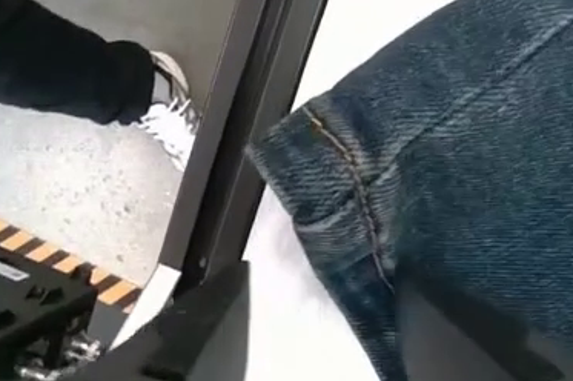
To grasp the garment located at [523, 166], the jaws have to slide right.
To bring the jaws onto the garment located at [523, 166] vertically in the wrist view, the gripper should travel 2.7 centimetres up.
